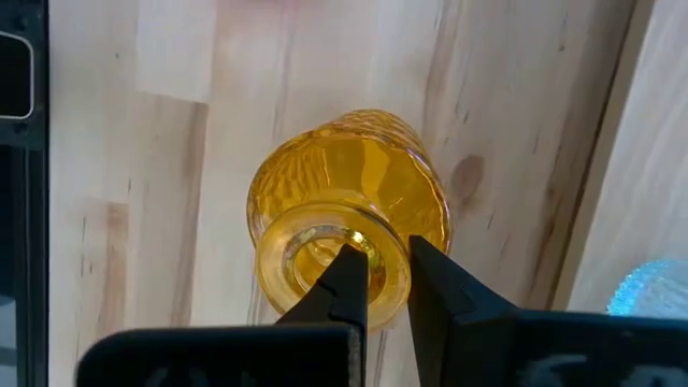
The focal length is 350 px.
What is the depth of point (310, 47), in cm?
19.4
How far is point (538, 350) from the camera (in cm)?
3.8
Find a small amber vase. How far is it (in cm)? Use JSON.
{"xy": [345, 189], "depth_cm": 11.1}
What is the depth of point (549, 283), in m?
0.21
